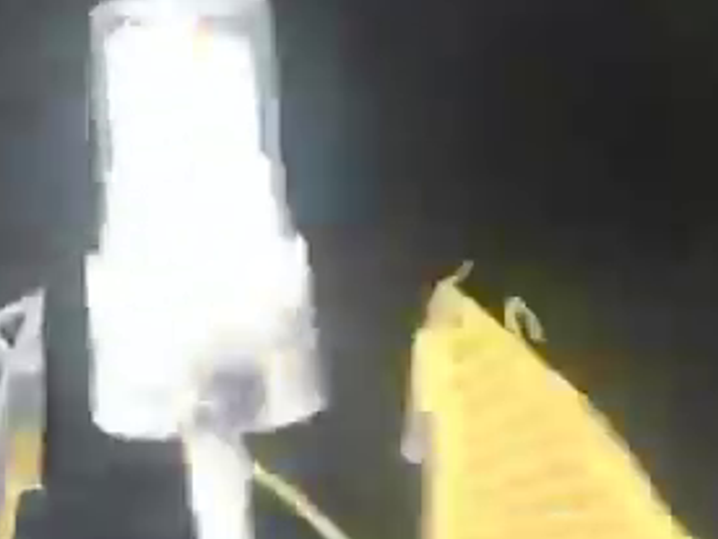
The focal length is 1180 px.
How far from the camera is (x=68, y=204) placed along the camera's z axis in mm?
132

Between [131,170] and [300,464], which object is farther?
[300,464]

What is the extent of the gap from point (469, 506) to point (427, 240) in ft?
0.142

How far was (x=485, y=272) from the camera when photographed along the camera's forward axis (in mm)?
141

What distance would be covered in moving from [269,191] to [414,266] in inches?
1.24

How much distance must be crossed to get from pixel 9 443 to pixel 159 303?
0.019 m

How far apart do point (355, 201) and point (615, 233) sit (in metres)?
0.030

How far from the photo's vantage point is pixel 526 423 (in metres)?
0.112

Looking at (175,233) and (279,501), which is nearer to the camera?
(175,233)

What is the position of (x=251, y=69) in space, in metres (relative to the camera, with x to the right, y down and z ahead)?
(-0.010, -0.019, 0.112)

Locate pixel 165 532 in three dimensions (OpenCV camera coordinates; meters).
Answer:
(-0.025, 0.034, 0.153)

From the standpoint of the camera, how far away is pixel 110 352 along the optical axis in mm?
114

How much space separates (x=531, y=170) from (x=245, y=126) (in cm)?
3.9

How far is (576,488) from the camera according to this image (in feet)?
0.340

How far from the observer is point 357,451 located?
0.494 ft

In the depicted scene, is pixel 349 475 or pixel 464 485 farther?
pixel 349 475

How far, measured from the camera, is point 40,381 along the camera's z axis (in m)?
0.118

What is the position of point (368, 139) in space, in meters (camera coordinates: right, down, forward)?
(0.001, -0.014, 0.133)

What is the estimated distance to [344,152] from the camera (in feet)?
0.437

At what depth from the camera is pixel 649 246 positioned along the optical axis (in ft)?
0.465

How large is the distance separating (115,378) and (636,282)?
0.063 metres
